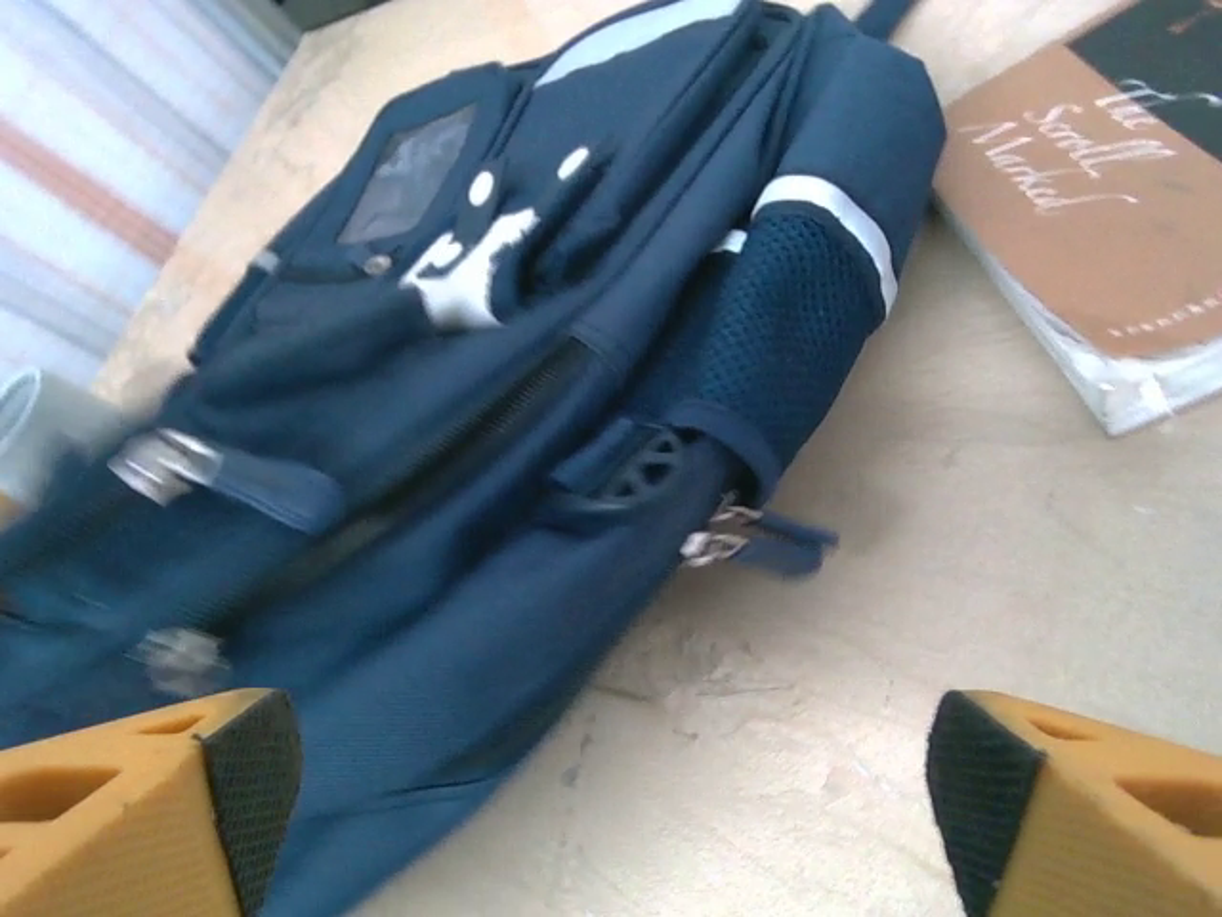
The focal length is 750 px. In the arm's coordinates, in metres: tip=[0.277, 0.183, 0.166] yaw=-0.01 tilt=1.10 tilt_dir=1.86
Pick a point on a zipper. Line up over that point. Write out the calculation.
Zipper: at (749, 535)
Going straight down, the gripper lands at: (891, 836)
Offset right in the picture ≈ -0.014 m
Offset up in the picture ≈ 0.073 m
Picture right, in the arm's axes = (cos(yaw), sin(yaw)) = (cos(-0.01), sin(-0.01)) = (1.000, -0.010)
Picture up, in the arm's axes = (-sin(yaw), cos(yaw)) = (0.010, 1.000)
Move = offset right · picture right + offset up · picture up = -0.014 · (1.000, -0.010) + 0.073 · (0.010, 1.000) = (-0.013, 0.073) m
New position = tip + move = (0.277, 0.183) + (-0.013, 0.073) = (0.264, 0.256) m
Length of the move = √((-0.013)² + 0.073²) = 0.074 m
Lined up before moving (within 0.02 m)? 0.074 ≥ 0.02, so no
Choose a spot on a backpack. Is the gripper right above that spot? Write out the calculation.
Backpack: at (520, 377)
Going straight down, the gripper lands at: (891, 836)
Offset right in the picture ≈ -0.054 m
Offset up in the picture ≈ 0.106 m
Picture right, in the arm's axes = (cos(yaw), sin(yaw)) = (cos(-0.01), sin(-0.01)) = (1.000, -0.010)
Picture up, in the arm's axes = (-sin(yaw), cos(yaw)) = (0.010, 1.000)
Move = offset right · picture right + offset up · picture up = -0.054 · (1.000, -0.010) + 0.106 · (0.010, 1.000) = (-0.053, 0.107) m
New position = tip + move = (0.277, 0.183) + (-0.053, 0.107) = (0.224, 0.290) m
Length of the move = √((-0.053)² + 0.107²) = 0.119 m
Lined up (within 0.02 m)? 0.119 ≥ 0.02, so no
